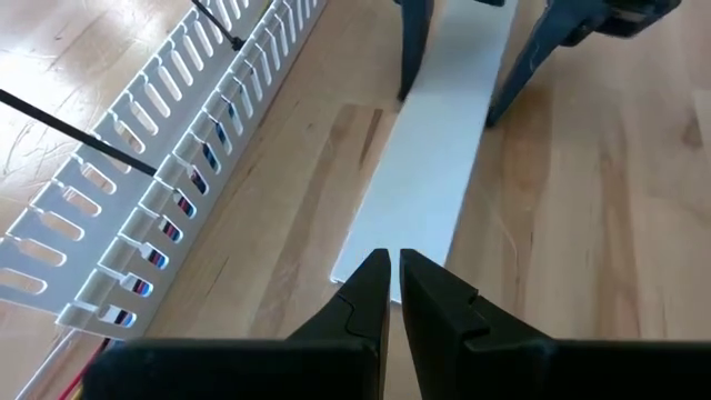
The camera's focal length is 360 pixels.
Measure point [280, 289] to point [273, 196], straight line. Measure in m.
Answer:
0.055 metres
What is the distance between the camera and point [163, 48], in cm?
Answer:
21.2 centimetres
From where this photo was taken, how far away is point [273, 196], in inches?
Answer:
8.2 inches
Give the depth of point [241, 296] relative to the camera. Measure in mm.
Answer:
181 millimetres
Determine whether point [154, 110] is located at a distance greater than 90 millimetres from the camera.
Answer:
Yes
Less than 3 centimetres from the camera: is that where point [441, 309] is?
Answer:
No
